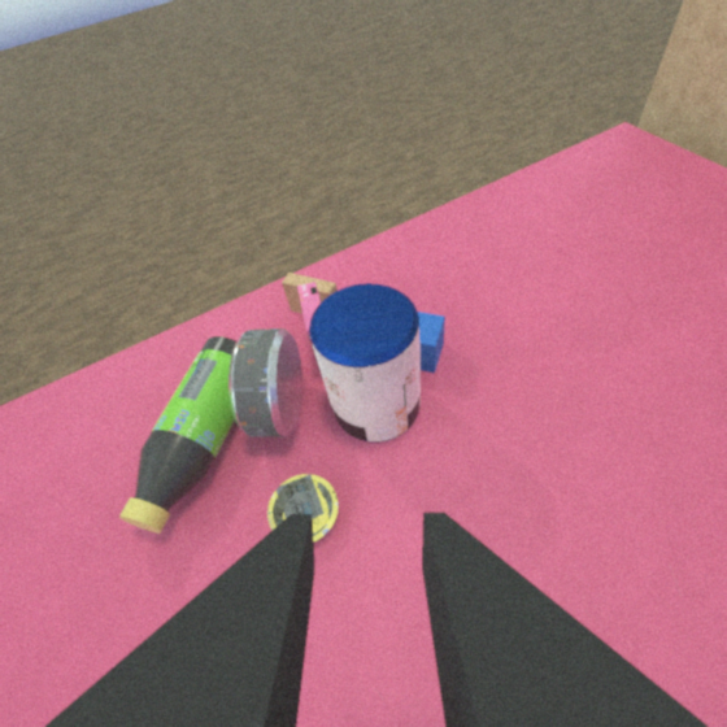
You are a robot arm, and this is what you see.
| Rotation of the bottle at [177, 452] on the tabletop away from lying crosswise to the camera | 74° |
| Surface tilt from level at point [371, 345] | 0° |
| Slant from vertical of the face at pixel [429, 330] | 90° |
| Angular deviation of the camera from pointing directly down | 37° |
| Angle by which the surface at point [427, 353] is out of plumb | 0° |
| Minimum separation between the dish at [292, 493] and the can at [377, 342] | 4.3 cm |
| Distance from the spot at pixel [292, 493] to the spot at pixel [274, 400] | 7.7 cm |
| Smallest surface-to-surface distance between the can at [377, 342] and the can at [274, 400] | 2.8 cm |
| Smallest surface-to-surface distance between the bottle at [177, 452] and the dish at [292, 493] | 5.5 cm |
